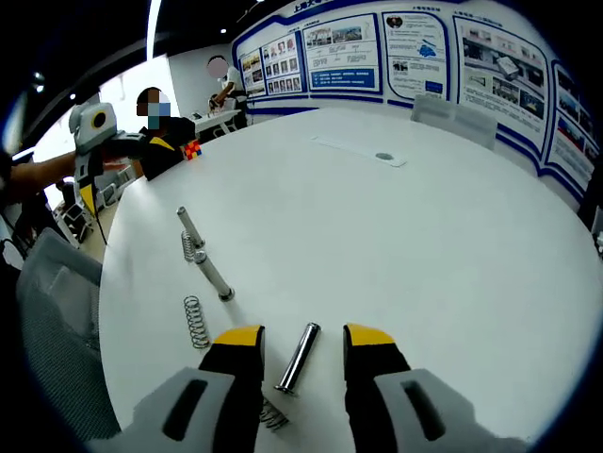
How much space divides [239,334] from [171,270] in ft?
0.58

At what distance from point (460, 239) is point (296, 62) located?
325.2 centimetres

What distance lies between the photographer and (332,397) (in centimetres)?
10.3

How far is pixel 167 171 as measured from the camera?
0.53 metres

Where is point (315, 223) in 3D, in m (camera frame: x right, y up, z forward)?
(0.013, 0.012, 0.241)

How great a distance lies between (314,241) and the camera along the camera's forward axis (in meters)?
0.22

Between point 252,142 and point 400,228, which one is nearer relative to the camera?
point 400,228

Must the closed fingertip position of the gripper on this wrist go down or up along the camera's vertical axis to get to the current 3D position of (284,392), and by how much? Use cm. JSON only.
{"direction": "down", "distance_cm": 5.1}

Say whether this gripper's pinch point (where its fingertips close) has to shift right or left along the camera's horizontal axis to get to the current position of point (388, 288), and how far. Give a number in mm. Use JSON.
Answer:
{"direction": "right", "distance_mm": 72}

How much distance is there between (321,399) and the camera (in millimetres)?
102

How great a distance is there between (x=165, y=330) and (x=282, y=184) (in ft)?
0.89

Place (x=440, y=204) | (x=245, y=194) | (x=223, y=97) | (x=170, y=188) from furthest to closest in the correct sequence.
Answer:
(x=223, y=97) → (x=170, y=188) → (x=245, y=194) → (x=440, y=204)

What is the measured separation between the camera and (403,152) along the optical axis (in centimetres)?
40.1

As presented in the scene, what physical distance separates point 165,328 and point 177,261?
0.09 meters

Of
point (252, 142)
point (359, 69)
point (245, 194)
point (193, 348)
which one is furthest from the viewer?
point (359, 69)

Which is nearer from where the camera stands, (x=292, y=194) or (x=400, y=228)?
(x=400, y=228)

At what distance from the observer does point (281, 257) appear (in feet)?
0.68

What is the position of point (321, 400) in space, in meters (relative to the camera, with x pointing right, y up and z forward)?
(0.012, -0.116, 0.102)

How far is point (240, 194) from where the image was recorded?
314 mm

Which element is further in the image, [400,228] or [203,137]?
[203,137]

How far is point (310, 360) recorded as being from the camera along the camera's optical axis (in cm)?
12.6

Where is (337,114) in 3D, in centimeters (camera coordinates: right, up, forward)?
(15.5, 55.8, 80.7)

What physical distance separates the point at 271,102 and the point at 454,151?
3.67 m

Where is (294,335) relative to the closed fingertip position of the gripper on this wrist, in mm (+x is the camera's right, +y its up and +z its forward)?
(-12, -19, 17)

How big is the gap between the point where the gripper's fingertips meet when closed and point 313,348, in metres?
0.03

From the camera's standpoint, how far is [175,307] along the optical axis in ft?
0.55

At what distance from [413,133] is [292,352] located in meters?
0.70
